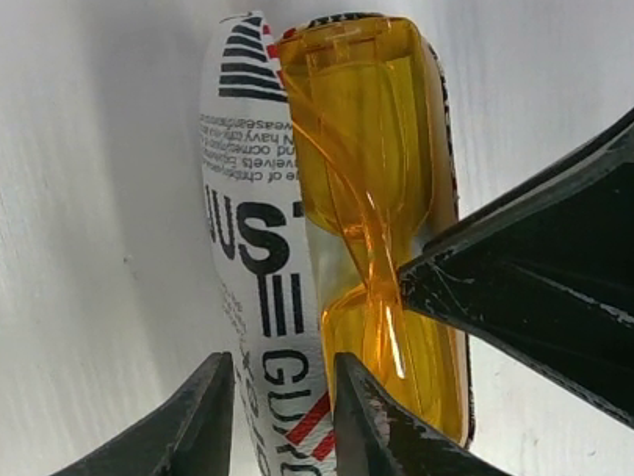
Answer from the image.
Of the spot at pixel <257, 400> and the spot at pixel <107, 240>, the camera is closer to the spot at pixel <257, 400>.
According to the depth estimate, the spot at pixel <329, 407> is 5.4 inches from the camera.
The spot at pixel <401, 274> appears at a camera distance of 7.0 inches.
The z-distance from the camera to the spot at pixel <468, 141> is 9.1 inches.
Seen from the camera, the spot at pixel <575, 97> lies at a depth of 9.9 inches.
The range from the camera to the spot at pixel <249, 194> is 4.9 inches.
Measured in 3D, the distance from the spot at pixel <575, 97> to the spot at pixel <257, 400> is 7.3 inches.
